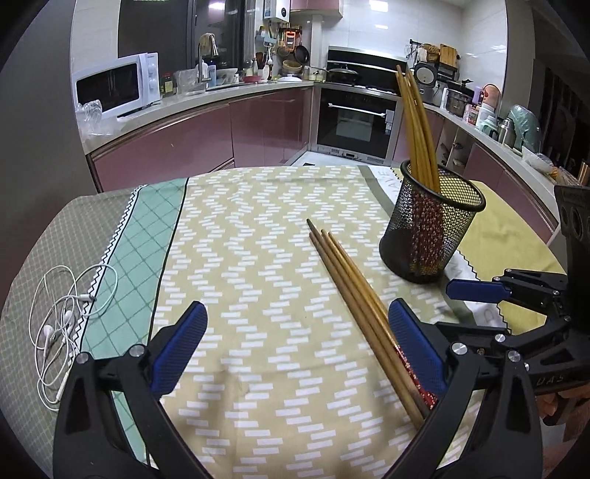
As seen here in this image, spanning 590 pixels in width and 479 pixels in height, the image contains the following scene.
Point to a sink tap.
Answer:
(214, 46)

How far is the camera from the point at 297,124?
188.3 cm

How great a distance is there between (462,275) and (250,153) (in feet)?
4.258

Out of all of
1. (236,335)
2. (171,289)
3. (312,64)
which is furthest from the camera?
(312,64)

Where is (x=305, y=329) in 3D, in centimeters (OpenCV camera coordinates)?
(0.7, 7.1, 16.8)

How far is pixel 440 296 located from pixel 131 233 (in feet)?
1.189

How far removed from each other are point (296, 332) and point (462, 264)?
216 mm

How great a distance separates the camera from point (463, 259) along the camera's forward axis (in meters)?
0.230

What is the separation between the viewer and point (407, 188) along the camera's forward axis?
0.574 ft

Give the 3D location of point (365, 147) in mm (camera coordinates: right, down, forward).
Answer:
(705, -936, 2147)

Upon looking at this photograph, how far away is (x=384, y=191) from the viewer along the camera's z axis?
32.7cm

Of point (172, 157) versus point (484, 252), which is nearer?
point (484, 252)

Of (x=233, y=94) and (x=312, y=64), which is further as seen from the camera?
(x=312, y=64)

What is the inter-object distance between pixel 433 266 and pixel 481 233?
181 mm

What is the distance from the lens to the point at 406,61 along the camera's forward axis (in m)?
1.684

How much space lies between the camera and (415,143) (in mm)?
188

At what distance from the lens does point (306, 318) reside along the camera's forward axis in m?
0.175

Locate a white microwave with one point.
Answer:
(118, 85)

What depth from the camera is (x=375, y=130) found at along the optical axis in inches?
78.24
